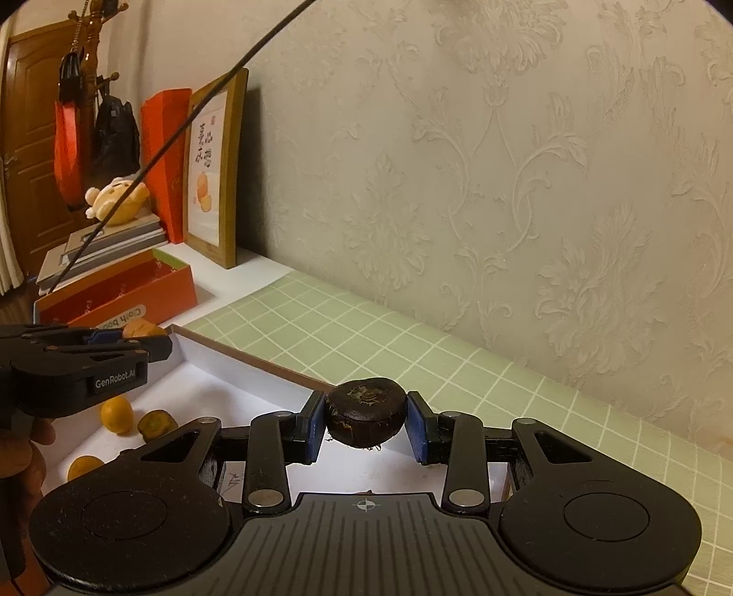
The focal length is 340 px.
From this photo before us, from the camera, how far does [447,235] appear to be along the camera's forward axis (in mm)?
356

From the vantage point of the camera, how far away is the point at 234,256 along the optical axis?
1.811 feet

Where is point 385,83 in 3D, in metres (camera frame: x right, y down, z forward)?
(0.020, -0.263, 0.321)

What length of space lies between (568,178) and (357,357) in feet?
0.86

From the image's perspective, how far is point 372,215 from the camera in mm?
416

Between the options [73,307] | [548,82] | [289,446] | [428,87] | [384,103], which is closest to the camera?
[289,446]

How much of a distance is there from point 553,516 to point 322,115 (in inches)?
18.79

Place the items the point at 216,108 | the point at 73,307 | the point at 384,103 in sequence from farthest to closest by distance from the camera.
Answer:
the point at 216,108 → the point at 73,307 → the point at 384,103

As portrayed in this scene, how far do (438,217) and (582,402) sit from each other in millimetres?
242

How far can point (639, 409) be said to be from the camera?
261 mm

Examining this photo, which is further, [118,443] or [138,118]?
[138,118]

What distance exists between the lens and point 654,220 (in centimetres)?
20.3

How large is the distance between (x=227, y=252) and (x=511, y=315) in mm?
451

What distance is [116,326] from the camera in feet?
1.13

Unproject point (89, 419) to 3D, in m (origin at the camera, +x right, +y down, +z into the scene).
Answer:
(-0.255, 0.094, 0.226)

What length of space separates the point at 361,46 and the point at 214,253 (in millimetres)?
428

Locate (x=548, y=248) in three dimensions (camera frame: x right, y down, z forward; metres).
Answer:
(0.168, -0.064, 0.285)

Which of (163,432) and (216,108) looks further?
(216,108)

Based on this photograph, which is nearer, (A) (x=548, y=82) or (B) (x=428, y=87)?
(A) (x=548, y=82)

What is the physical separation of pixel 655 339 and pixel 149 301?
1.853 ft

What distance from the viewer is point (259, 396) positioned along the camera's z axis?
0.942 feet

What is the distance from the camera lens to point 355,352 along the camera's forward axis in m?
0.34

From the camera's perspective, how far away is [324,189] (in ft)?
1.49
